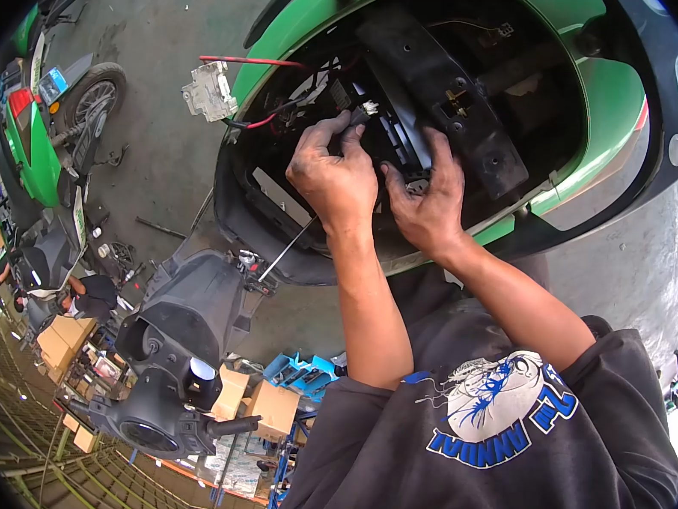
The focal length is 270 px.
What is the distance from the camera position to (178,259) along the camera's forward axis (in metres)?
0.931

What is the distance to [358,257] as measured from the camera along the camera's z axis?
265 mm

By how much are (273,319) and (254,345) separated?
0.397 meters

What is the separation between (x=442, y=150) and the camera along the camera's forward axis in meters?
0.227

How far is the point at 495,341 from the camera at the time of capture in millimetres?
333

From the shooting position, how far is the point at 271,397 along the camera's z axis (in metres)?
2.129

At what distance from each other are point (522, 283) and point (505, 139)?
153 mm

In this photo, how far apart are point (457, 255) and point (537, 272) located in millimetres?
271

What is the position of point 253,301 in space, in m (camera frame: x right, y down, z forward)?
(-0.355, 0.190, 1.049)

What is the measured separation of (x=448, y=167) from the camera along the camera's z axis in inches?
9.06

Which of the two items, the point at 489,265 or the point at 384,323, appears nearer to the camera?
the point at 489,265

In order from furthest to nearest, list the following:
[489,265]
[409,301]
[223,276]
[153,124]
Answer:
[153,124] → [223,276] → [409,301] → [489,265]

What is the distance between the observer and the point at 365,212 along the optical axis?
256mm

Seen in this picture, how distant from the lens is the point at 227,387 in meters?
1.940

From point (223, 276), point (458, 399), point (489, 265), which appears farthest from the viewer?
point (223, 276)

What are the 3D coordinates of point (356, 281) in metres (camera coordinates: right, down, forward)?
(0.018, 0.028, 0.272)

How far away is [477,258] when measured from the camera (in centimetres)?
25.4

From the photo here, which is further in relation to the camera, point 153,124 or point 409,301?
point 153,124

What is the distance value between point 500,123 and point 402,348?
279 millimetres

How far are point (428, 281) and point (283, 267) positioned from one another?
322 mm

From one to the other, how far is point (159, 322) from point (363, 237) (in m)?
0.731

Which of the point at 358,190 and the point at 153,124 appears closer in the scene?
the point at 358,190

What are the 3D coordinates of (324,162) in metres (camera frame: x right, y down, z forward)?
(-0.014, -0.083, 0.231)
